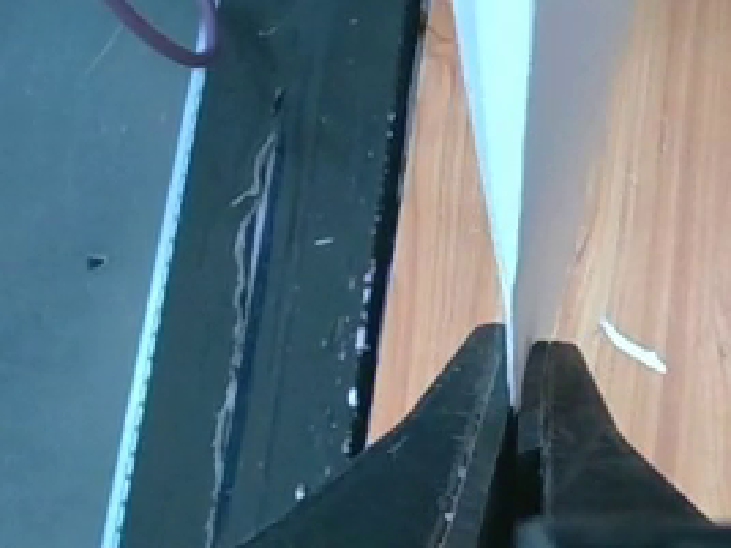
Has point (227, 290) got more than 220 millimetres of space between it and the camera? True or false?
true
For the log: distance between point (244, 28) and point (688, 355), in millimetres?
292 millimetres
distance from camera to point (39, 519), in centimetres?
56.6 centimetres
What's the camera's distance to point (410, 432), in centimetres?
11.2 centimetres
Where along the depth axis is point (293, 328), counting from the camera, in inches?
19.6 inches
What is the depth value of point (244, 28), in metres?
0.574 metres
